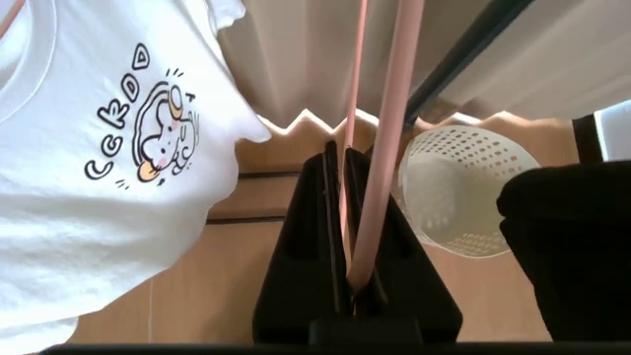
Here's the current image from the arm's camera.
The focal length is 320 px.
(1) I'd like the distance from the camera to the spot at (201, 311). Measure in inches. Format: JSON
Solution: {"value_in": 43.7}
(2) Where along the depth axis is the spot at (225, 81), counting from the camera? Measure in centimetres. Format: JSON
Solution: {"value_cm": 55.5}
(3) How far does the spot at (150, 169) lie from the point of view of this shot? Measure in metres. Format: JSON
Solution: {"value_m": 0.470}
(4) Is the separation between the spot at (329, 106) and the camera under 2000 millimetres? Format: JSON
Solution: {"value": true}
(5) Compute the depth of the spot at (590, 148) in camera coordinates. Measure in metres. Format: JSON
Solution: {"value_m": 1.183}
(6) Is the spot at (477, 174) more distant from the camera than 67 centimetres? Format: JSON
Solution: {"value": true}
